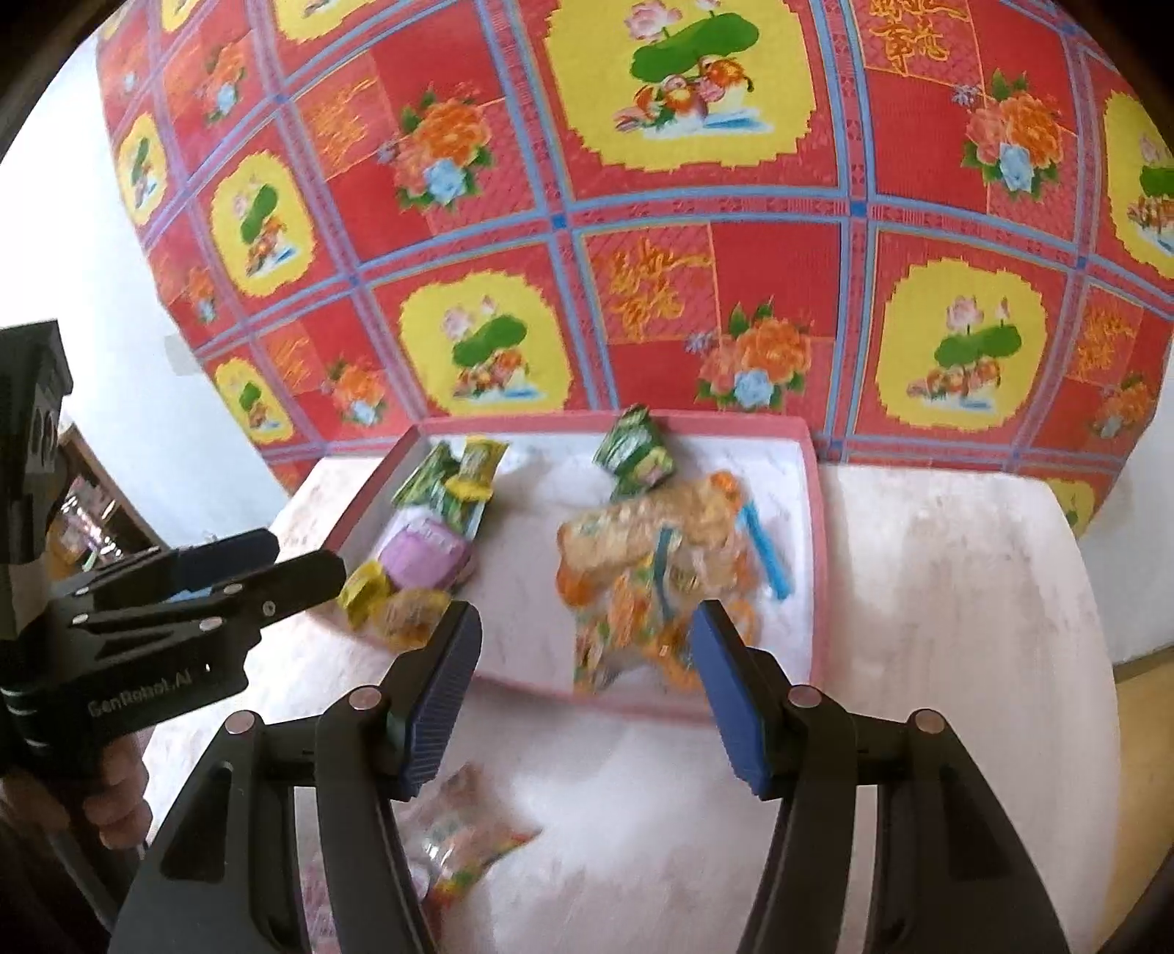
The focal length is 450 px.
Work out which of the purple pack seen at (425,555) and the pink-rimmed tray seen at (817,558) is closer to the camera. Reply in plain English.

Looks like the pink-rimmed tray.

Which lies at the greater depth: the loose colourful snack pack seen at (463,836) or the green pack seen at (635,450)? Reply in plain English.

Probably the green pack.

What width must the gripper clear to close on the green pack seen at (635,450)? Reply in plain English.

Looks like 39 mm.

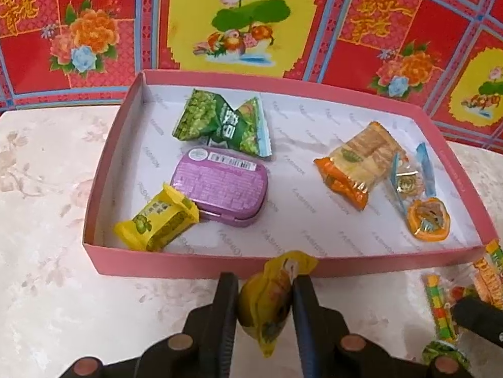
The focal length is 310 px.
Work out which of the round yellow snack packet seen at (269,307) and the purple tin seen at (220,186) is closer to the camera. Reply in plain English.

Looks like the round yellow snack packet.

